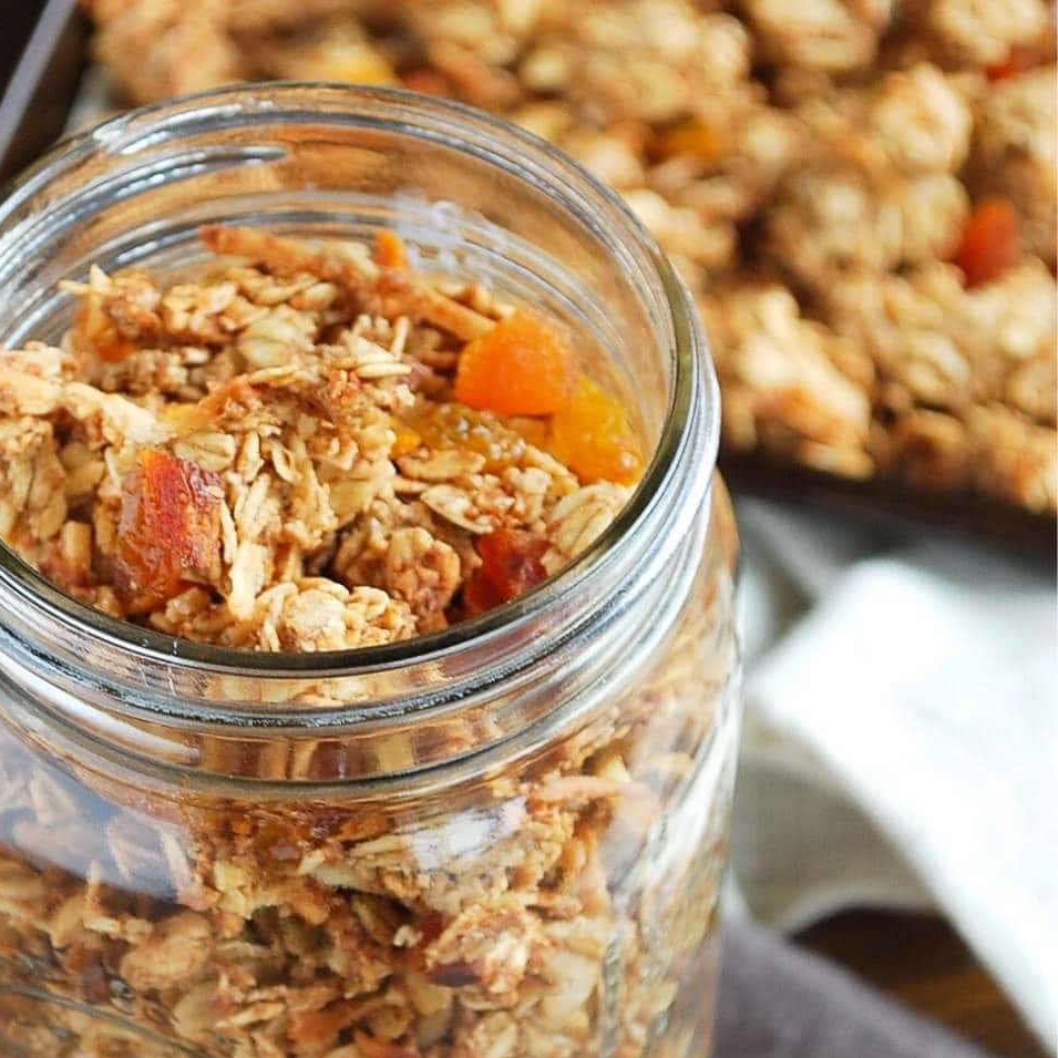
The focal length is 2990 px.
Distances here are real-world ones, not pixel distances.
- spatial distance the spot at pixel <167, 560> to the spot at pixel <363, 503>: 2 cm.
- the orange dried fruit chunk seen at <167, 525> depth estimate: 30 cm.
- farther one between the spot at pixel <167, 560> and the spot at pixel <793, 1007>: The spot at pixel <793, 1007>.
